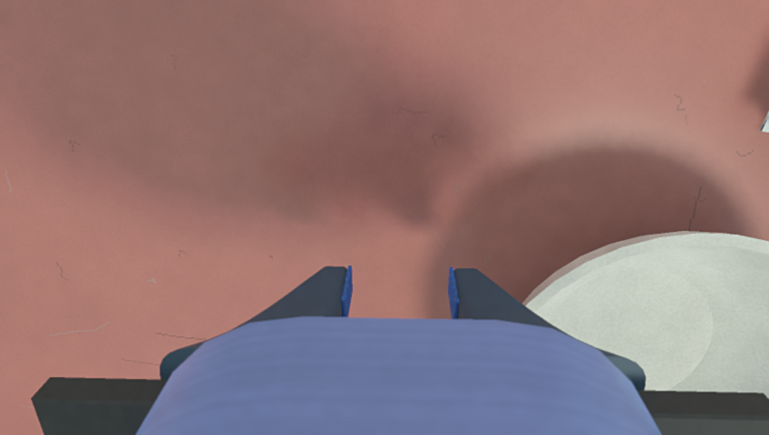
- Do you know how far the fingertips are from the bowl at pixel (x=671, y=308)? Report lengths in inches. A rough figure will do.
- 3 inches
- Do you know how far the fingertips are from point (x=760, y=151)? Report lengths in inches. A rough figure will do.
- 4 inches
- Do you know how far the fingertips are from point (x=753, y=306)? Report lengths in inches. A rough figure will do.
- 4 inches
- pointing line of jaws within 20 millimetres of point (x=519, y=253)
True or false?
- False
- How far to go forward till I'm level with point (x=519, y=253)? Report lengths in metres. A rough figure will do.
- 0.02 metres
